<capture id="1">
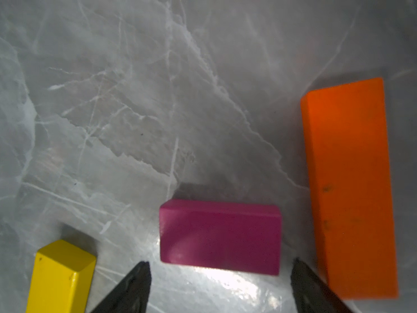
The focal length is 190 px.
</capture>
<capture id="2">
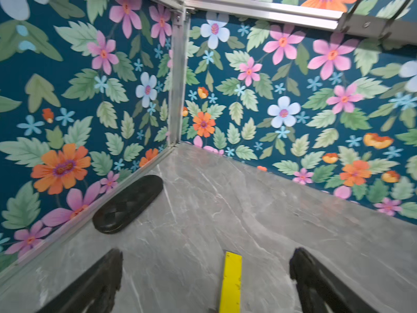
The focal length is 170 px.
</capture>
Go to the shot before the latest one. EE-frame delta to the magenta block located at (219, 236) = right by 0.3 cm / up by 1.7 cm / forward by 0.6 cm
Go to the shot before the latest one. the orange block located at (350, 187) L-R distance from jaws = right by 5.9 cm
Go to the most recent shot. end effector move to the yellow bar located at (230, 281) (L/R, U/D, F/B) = right by 3.1 cm / down by 20.2 cm / forward by 10.2 cm
